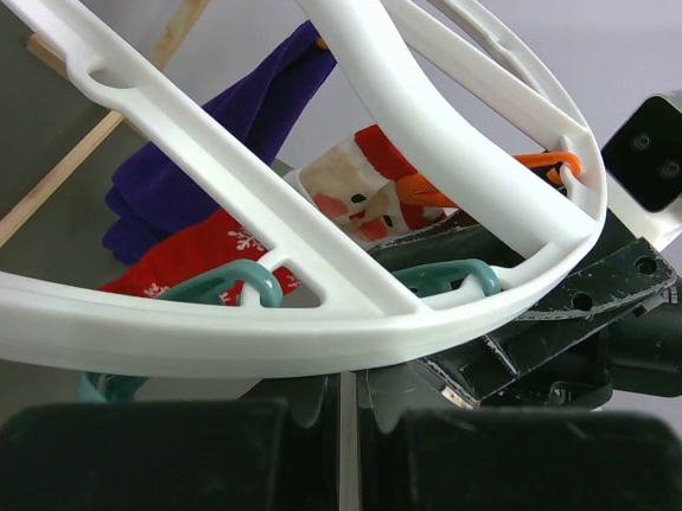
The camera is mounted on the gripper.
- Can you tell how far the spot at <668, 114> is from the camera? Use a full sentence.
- From the viewpoint of this photo, the spot at <668, 114> is 193 mm away.
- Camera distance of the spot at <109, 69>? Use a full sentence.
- The distance between the lens and the spot at <109, 69> is 112 mm.
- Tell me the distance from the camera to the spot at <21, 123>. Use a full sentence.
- The camera is separated from the spot at <21, 123> by 557 mm.
